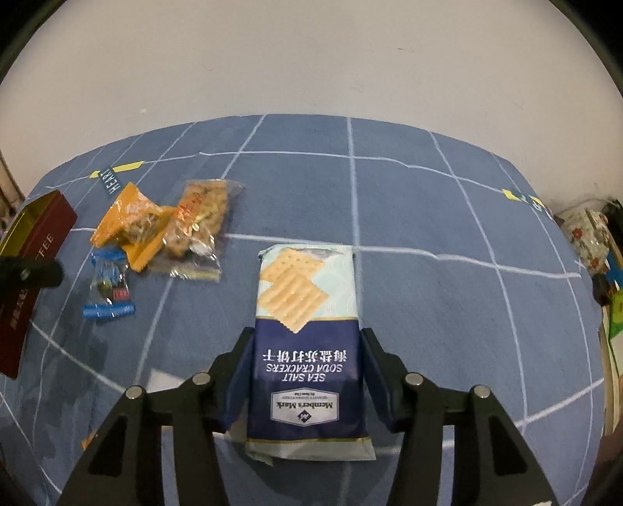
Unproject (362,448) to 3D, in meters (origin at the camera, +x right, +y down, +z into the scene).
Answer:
(0.024, 0.078, 0.080)

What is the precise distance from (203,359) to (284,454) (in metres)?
0.067

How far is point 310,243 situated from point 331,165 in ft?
0.341

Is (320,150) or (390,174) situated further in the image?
(320,150)

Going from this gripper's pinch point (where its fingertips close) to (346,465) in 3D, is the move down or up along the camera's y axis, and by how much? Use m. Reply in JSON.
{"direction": "down", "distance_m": 0.058}

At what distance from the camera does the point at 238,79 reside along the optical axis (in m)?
0.259

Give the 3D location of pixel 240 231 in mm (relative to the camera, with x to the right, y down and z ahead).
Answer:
(-50, -28, 170)

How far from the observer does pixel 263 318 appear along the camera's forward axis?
114 mm

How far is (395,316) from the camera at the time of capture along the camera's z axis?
132 millimetres

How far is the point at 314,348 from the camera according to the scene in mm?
106

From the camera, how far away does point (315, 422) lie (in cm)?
8.6

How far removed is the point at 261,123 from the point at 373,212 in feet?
0.726

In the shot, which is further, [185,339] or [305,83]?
[305,83]

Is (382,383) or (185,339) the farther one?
(185,339)

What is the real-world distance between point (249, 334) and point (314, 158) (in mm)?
190

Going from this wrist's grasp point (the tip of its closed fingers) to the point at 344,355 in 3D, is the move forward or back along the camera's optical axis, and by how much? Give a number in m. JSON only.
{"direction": "back", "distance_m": 0.025}

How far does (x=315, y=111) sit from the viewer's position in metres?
0.296

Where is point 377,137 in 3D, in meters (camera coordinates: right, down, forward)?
(0.088, -0.166, 0.260)

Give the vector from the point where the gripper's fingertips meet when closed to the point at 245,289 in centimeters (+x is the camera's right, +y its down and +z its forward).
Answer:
(-3.9, -2.5, 1.4)

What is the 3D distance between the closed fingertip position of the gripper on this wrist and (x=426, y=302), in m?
0.075

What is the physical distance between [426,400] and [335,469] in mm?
63

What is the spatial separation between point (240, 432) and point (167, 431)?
0.141 ft

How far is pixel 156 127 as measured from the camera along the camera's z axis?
12.44 inches

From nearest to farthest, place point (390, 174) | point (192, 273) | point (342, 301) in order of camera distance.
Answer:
point (342, 301), point (192, 273), point (390, 174)

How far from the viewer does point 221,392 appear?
7.0cm

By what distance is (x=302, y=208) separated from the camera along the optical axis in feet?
0.600

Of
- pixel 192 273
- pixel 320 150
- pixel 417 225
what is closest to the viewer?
pixel 192 273
